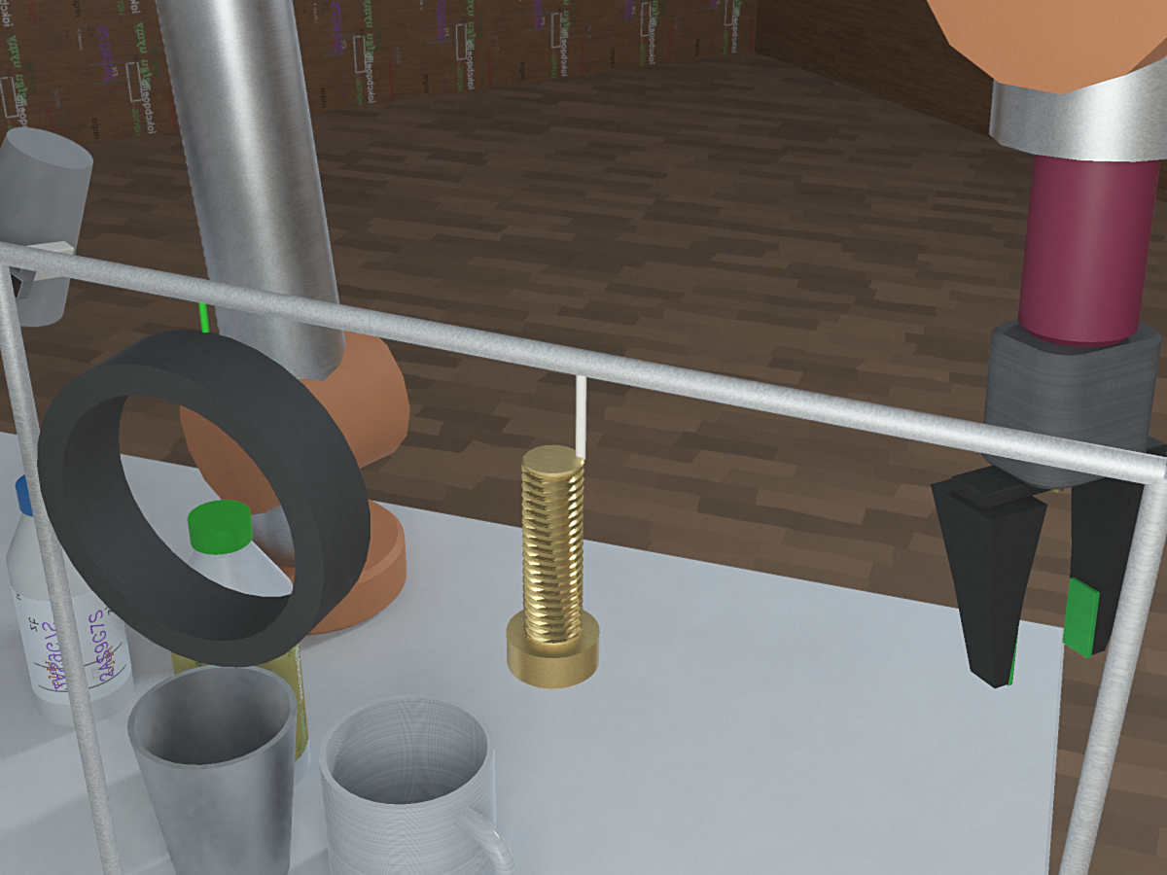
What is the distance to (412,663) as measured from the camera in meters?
0.865

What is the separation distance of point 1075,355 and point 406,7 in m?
3.843

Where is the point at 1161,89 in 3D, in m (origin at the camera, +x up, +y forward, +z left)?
(0.107, 0.453, -0.178)

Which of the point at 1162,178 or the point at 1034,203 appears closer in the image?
the point at 1034,203

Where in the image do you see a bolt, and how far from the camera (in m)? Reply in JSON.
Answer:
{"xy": [552, 577], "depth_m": 0.372}

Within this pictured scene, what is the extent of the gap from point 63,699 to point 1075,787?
1.258 m

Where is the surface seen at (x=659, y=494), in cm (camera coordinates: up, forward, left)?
(-8.8, 226.9, -11.8)

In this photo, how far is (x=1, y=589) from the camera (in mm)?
928

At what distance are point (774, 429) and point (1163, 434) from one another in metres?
0.651

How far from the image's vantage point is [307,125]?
808mm

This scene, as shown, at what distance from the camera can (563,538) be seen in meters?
0.368

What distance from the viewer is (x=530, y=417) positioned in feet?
8.171

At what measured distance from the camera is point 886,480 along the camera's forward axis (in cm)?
231.3

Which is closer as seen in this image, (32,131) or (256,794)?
(256,794)

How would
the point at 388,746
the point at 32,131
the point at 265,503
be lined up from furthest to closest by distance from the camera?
the point at 32,131
the point at 265,503
the point at 388,746

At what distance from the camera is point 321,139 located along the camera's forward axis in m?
3.872

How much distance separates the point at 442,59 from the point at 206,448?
11.589ft

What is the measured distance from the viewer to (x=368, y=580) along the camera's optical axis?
887mm
